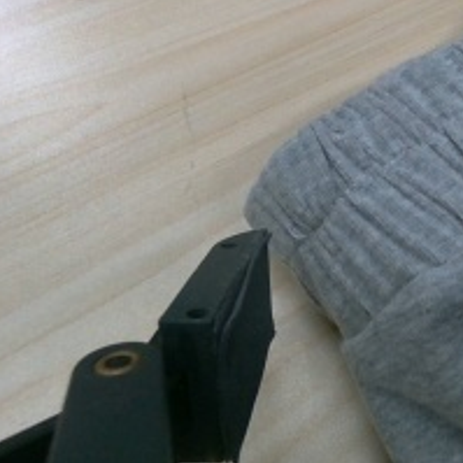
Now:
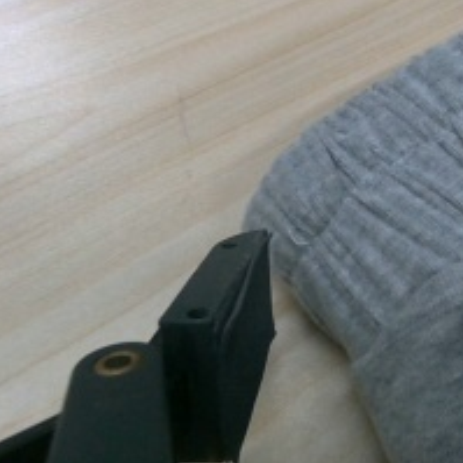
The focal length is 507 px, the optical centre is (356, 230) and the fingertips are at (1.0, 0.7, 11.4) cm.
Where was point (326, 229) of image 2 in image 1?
[321, 226]
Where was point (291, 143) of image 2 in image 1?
[289, 138]
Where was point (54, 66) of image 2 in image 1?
[69, 64]
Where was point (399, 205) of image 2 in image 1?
[388, 208]
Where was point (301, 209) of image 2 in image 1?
[297, 206]
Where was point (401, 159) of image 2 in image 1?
[393, 160]
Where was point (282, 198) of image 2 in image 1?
[279, 195]
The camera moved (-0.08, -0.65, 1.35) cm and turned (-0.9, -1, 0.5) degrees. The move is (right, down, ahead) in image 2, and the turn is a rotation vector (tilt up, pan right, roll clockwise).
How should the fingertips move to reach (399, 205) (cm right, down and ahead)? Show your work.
Same point in image 1: (388, 208)
Lens distortion: small
With the camera's turn undone = (388, 208) rotated by (0.9, 1, -0.5) degrees = (397, 200)
Parallax in y = 200 - 205 = -5 px, too small to triangulate
Depth ~ 11.9 cm
Right of the camera = (x - centre x) * depth / focal length = (399 - 356) * 11.9 / 507 = 1.0 cm
Down from the camera = (y - centre y) * depth / focal length = (205 - 230) * 11.9 / 507 = -0.6 cm
From the fingertips = (right, down, depth) - fingertips = (1.0, -0.6, 11.9) - (1.0, 0.7, 11.4) = (0.0, -1.3, 0.5) cm
Is that point where the fingertips would close? maybe
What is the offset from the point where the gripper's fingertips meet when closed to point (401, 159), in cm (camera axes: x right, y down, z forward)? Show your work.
Same point in image 1: (393, 160)
Lens distortion: small
With the camera's turn undone = (393, 160) rotated by (0.9, 1, -0.5) degrees = (401, 151)
Parallax in y = 151 - 159 = -8 px, too small to triangulate
Depth ~ 13.7 cm
Right of the camera = (x - centre x) * depth / focal length = (401 - 356) * 13.7 / 507 = 1.2 cm
Down from the camera = (y - centre y) * depth / focal length = (159 - 230) * 13.7 / 507 = -1.9 cm
From the fingertips = (right, down, depth) - fingertips = (1.2, -1.9, 13.7) - (1.0, 0.7, 11.4) = (0.2, -2.6, 2.3) cm
Is that point where the fingertips would close? no
